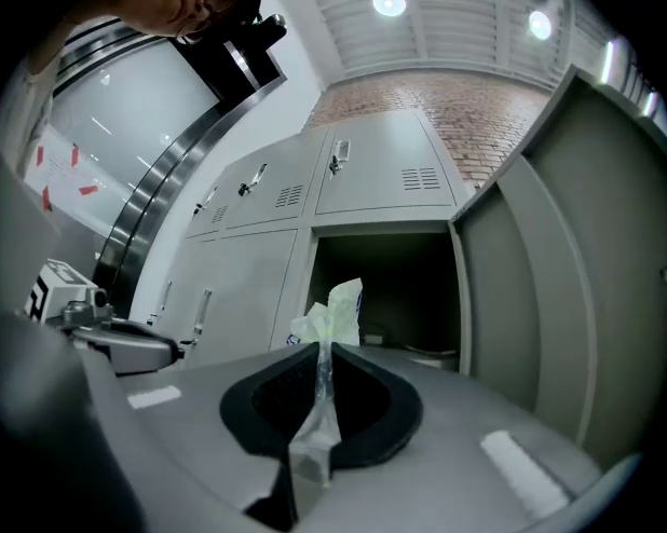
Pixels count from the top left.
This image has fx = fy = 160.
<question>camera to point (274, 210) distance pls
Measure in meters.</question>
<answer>0.37 meters from the camera.</answer>
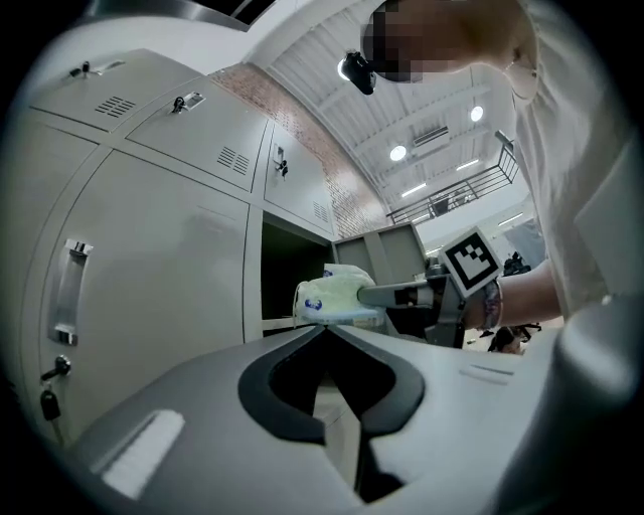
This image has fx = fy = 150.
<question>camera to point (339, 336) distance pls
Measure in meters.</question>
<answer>0.09 meters from the camera.</answer>
